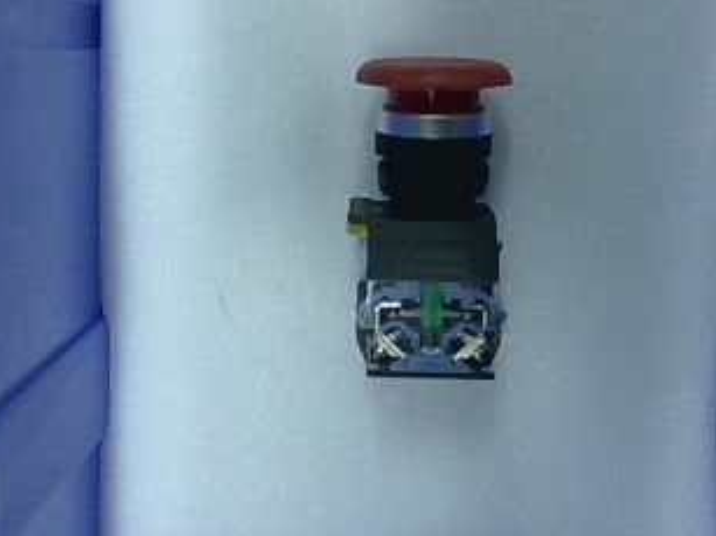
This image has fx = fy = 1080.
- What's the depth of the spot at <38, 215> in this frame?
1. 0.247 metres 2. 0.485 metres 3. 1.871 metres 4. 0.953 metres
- 1. 0.247 metres
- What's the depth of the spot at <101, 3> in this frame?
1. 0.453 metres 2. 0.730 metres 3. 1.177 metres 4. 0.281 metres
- 4. 0.281 metres
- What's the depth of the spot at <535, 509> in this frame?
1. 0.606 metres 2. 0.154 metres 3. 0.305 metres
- 3. 0.305 metres
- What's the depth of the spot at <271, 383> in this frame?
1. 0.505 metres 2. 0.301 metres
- 2. 0.301 metres
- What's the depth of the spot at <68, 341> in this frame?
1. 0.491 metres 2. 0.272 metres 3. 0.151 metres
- 2. 0.272 metres
